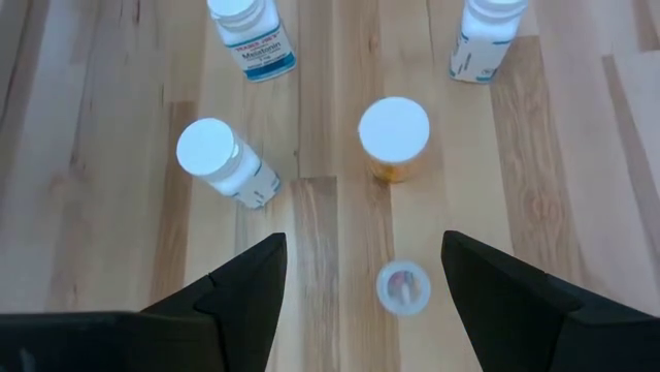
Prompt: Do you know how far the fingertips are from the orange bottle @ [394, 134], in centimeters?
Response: 12.1 centimeters.

